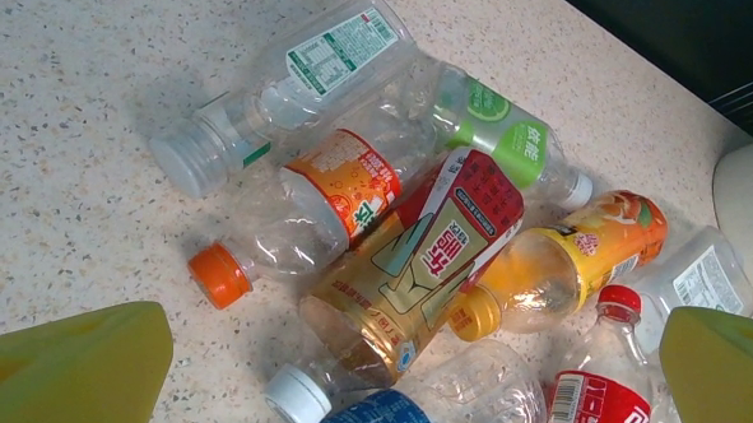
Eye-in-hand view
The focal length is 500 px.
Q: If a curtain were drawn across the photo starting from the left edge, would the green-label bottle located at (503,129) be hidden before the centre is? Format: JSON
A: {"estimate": "no"}
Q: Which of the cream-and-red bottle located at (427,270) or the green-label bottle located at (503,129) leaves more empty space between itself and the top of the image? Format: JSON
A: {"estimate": "the cream-and-red bottle"}
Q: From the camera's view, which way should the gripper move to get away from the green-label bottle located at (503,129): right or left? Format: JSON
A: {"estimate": "left"}
